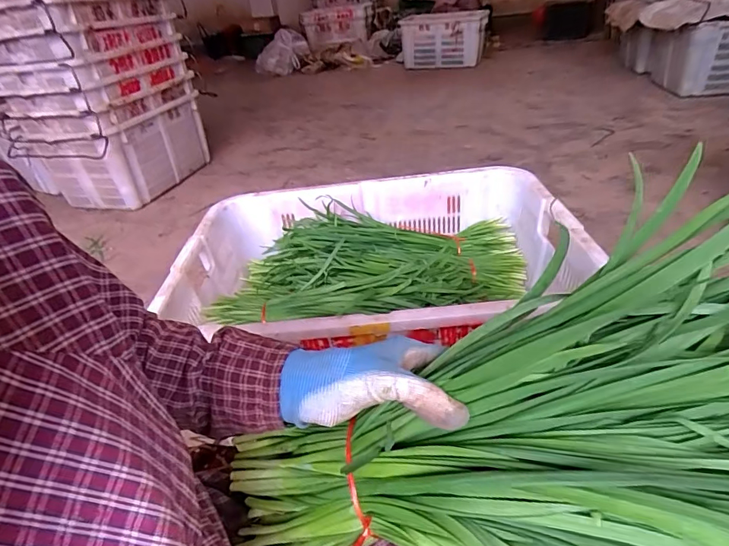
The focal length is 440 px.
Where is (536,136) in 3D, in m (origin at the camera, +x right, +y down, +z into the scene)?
(0.737, -0.585, 1.872)

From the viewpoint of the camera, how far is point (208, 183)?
171.4cm

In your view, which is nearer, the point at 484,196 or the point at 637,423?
the point at 637,423

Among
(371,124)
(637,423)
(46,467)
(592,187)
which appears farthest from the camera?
(371,124)

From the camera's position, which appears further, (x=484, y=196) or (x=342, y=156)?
(x=342, y=156)

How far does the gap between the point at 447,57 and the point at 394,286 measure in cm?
232.7

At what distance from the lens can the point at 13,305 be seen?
18.8cm

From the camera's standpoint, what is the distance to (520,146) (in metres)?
1.788

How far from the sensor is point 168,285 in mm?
674

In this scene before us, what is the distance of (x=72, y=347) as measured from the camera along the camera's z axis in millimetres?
204

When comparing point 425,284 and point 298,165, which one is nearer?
point 425,284

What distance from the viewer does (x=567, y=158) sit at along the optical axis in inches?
69.60

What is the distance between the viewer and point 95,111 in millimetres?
1347

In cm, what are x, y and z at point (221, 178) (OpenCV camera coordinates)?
(-56.6, -37.3, 173.6)

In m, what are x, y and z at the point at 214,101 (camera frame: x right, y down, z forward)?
(-0.799, -0.910, 2.325)

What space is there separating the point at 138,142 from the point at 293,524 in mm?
1537

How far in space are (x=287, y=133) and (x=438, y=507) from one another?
77.89 inches

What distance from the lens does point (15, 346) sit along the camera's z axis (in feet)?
0.601

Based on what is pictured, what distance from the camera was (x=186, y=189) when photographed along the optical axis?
5.522ft

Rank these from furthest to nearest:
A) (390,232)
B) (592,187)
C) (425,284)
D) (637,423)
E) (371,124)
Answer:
1. (371,124)
2. (592,187)
3. (390,232)
4. (425,284)
5. (637,423)

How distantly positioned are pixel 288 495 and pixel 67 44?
1.436 metres

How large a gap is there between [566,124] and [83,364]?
2221mm

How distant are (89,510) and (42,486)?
21 mm
